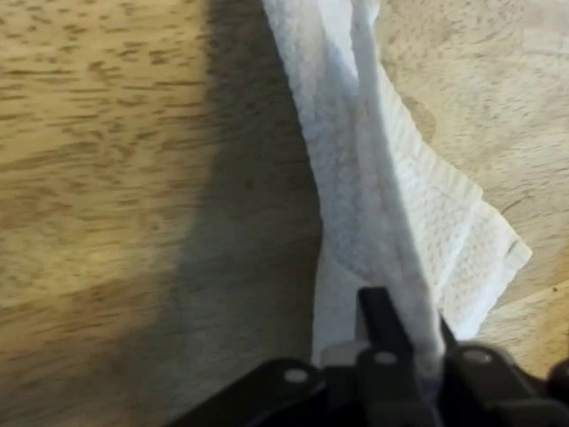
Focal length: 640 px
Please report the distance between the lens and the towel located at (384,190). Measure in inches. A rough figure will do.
7

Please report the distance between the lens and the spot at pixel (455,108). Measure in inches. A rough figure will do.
11

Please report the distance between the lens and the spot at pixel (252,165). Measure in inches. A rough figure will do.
9

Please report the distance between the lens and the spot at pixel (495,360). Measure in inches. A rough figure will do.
5

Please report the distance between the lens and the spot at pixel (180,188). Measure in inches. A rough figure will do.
8

